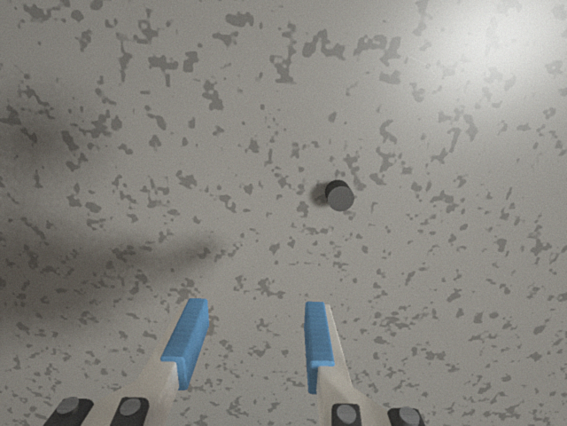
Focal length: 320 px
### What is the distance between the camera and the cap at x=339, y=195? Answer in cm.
18.8 centimetres

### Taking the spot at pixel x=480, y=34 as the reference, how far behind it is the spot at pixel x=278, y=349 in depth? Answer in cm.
7.7 centimetres

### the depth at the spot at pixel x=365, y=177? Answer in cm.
19.9 centimetres

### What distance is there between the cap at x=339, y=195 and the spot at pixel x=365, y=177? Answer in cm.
2.4 centimetres

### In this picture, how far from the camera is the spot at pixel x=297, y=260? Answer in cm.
22.0 centimetres

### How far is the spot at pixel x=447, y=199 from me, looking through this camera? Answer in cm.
20.4 centimetres

